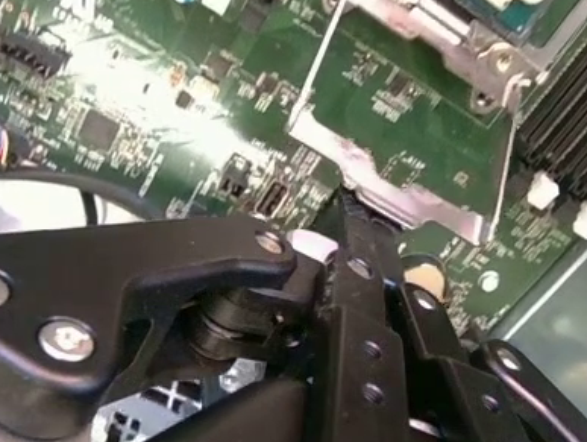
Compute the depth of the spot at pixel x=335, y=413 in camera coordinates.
7 centimeters.
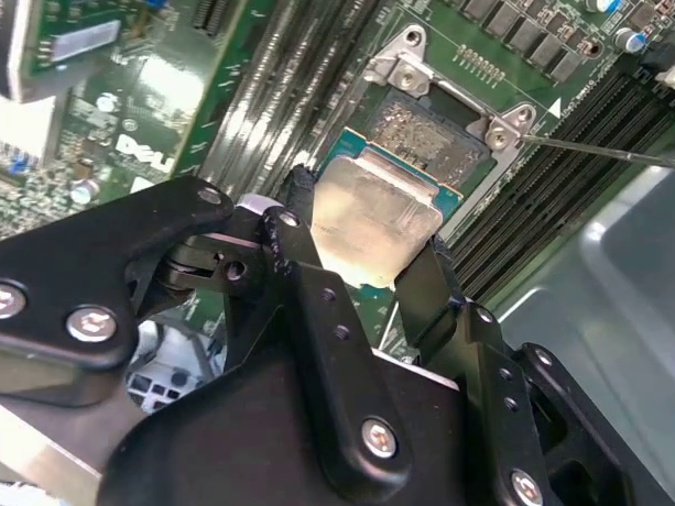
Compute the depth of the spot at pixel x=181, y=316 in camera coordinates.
24 centimeters.
